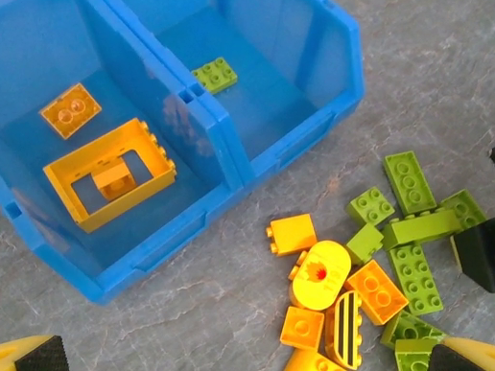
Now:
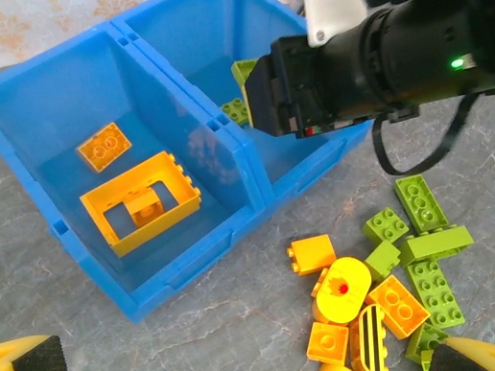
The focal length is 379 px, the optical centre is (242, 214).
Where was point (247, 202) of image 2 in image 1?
[223, 181]
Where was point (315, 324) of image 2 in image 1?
[290, 308]
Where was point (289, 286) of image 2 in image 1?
[266, 267]
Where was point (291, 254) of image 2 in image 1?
[269, 234]
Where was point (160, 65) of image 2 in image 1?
[128, 21]
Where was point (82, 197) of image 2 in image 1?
[45, 168]
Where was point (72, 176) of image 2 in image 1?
[37, 142]
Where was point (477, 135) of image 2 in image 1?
[476, 108]
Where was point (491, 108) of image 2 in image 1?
[494, 78]
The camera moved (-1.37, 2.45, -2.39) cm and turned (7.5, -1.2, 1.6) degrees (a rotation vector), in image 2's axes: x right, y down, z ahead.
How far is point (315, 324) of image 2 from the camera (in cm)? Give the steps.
In image 1: (290, 308)
Lens distortion: small
Corrected for the turn = (290, 308) rotated by (-7.5, 1.2, -1.6) degrees = (304, 362)
Parallax in y = 362 − 324 = 38 px
Pixels from centre = 362 − 214 = 148 px
Depth = (focal length × move down − pixels from centre × move ahead) ÷ parallax = (379 × 2.45 − 148 × (-2.39)) ÷ 38 = (928.55 − (-353.72)) ÷ 38 = 1282.27 ÷ 38 = 33.7 cm
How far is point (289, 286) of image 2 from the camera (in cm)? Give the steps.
In image 1: (266, 267)
Lens distortion: small
Corrected for the turn = (266, 267) rotated by (-7.5, 1.2, -1.6) degrees = (277, 318)
Parallax in y = 318 − 286 = 32 px
Pixels from centre = 318 − 214 = 104 px
Depth = (focal length × move down − pixels from centre × move ahead) ÷ parallax = (379 × 2.45 − 104 × (-2.39)) ÷ 32 = (928.55 − (-248.56)) ÷ 32 = 1177.11 ÷ 32 = 36.8 cm
